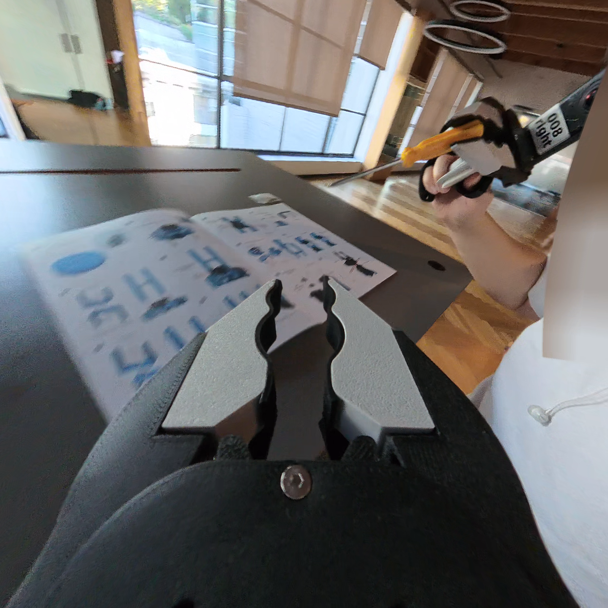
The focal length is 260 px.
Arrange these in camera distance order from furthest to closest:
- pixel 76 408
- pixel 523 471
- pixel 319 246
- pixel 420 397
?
pixel 319 246
pixel 523 471
pixel 76 408
pixel 420 397

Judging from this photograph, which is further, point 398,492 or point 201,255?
point 201,255

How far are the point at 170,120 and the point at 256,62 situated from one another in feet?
4.341

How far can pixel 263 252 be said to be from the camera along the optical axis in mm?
381

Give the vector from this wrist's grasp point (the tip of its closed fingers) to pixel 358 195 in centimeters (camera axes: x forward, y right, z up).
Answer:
(468.1, 103.0, 204.1)

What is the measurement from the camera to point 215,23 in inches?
115.11

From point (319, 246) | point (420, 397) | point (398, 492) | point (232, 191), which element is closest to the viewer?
point (398, 492)

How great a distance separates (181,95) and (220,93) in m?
0.496

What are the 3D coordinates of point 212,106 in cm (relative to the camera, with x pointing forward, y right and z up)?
(341.1, -123.0, 264.4)

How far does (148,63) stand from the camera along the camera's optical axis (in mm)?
2750

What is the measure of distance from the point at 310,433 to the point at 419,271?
0.363 metres

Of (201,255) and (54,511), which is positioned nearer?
(54,511)

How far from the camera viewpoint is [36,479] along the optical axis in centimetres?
14.7

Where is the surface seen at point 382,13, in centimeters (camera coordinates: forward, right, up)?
(411.6, 126.0, 468.3)

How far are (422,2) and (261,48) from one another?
10.649 ft

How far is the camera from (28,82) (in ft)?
8.930

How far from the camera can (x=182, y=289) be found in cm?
27.7

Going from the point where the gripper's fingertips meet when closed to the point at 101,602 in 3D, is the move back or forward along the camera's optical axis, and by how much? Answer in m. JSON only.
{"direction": "back", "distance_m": 0.115}

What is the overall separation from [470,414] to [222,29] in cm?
443.9

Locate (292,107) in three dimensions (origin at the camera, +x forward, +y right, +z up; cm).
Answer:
(400.5, -18.6, 309.0)

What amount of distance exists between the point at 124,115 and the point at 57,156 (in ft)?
12.923

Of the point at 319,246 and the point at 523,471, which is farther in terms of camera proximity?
the point at 319,246

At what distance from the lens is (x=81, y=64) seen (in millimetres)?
2908

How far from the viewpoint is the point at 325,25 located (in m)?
3.594

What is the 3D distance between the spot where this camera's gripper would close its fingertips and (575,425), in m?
0.261

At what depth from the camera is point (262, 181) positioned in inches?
24.77

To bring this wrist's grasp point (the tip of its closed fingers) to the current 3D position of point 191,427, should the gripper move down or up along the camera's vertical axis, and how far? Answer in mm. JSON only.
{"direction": "down", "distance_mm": 45}
